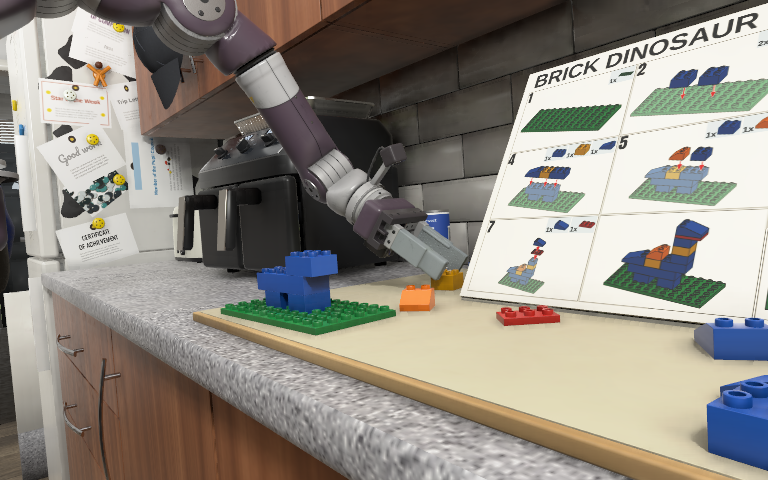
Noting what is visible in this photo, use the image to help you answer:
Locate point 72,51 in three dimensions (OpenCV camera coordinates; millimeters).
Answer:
(-1008, -610, 1688)

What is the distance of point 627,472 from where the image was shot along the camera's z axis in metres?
0.21

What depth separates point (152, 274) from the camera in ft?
4.34

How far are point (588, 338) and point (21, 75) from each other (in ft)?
6.18

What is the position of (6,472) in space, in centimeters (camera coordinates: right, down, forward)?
(-166.2, 102.4, 229.7)

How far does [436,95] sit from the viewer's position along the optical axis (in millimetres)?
1077

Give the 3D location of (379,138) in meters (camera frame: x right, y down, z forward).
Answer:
(-0.010, -0.216, 1.112)

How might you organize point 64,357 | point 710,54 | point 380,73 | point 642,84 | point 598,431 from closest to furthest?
1. point 598,431
2. point 710,54
3. point 642,84
4. point 380,73
5. point 64,357

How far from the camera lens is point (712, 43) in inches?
19.11

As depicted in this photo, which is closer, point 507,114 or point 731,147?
point 731,147

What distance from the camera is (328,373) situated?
38.0 cm

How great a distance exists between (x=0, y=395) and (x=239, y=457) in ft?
12.73

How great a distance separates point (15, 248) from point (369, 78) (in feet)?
21.50

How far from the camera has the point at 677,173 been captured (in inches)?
17.87

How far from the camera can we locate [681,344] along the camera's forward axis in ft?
1.16

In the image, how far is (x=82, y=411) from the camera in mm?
1311

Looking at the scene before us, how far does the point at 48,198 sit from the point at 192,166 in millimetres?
470

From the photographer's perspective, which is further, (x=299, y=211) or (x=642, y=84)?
(x=299, y=211)

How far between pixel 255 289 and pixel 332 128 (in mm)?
352

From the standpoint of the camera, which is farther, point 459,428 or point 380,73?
point 380,73

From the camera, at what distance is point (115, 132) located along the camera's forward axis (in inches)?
69.54

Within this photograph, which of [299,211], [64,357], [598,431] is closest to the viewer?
[598,431]

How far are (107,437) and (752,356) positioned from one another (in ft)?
3.69
